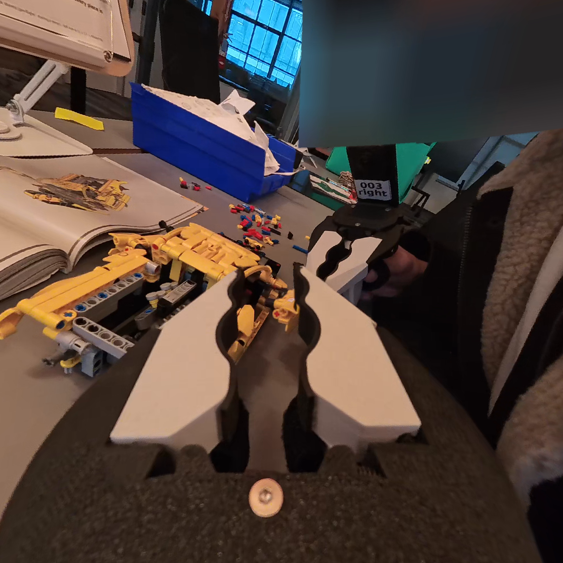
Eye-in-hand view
Q1. Is point x=165, y=539 out past 20 millimeters from the camera?
A1. yes

Q2. Please tell me the depth of point x=222, y=262 as seen from the camera. Report lengths in mm.
A2. 217 millimeters

Q3. Could you estimate how far point x=200, y=306 is from the camera in mm?
A3. 103 millimeters

